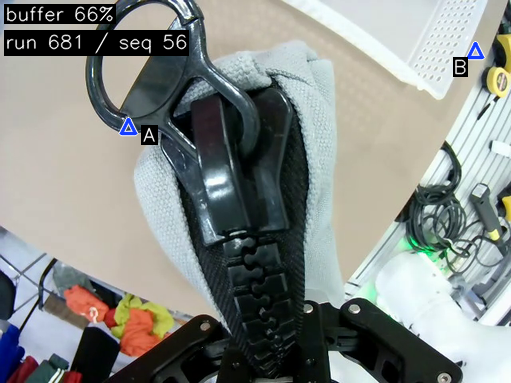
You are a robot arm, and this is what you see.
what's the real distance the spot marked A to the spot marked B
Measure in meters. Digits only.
0.440
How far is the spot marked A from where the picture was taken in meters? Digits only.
0.073
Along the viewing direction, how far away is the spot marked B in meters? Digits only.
0.283
